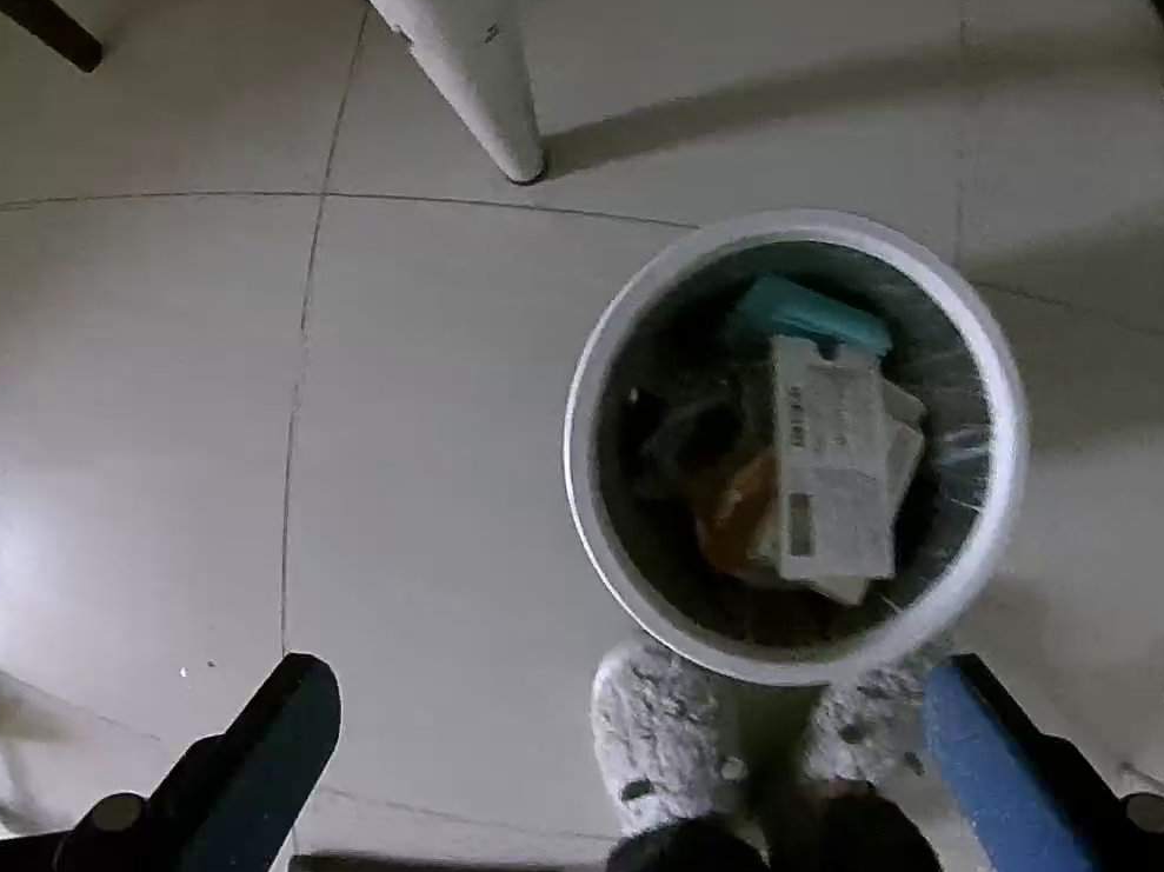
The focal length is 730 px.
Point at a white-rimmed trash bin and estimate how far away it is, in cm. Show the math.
Position in the image: (951, 359)
Opposite edges: (795, 212), (795, 683)
Span in the image = 683 - 212 = 471 px
True span: about 25.2 cm
Depth = focal length * true span / span in the image = 730 * 25.2 / 471 = 39.1 cm
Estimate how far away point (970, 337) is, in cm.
36.7
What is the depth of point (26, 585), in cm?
63.9
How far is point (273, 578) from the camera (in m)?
0.639
